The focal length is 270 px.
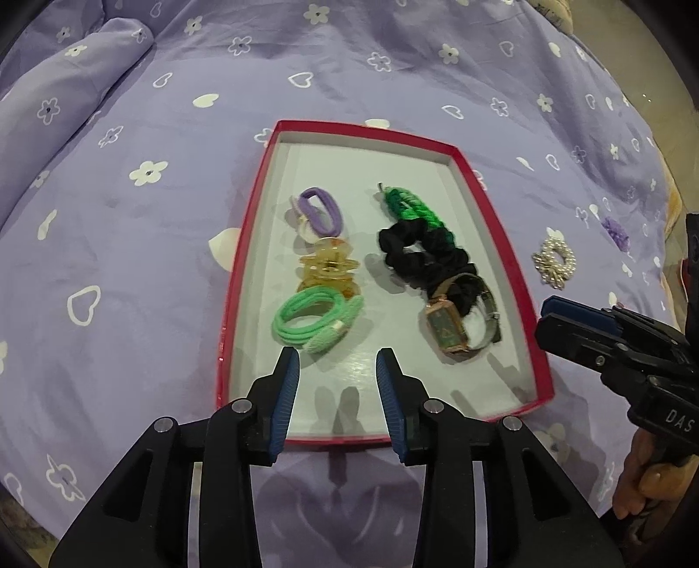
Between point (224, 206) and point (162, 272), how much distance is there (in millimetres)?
76

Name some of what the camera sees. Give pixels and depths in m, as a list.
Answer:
- red-rimmed tray (236, 279): 0.153 m

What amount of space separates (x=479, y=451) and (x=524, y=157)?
0.462 m

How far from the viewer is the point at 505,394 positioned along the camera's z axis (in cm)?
15.7

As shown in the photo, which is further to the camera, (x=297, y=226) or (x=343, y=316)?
(x=297, y=226)

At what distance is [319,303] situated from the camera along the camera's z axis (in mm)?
173

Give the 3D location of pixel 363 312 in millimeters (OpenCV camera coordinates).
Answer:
(18, 16, 180)

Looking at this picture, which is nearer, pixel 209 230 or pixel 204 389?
pixel 204 389

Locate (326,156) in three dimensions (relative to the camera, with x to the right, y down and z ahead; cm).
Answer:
(-1.1, -13.6, 25.7)

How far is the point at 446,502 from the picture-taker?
4.2cm

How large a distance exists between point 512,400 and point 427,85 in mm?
465

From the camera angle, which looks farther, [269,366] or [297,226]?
[297,226]

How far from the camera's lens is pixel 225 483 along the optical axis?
0.048m

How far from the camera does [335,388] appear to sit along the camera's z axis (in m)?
0.151

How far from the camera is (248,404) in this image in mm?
78

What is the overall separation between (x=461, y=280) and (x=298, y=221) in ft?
0.436

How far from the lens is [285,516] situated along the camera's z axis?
0.104 m

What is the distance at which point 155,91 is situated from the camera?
27.0 centimetres
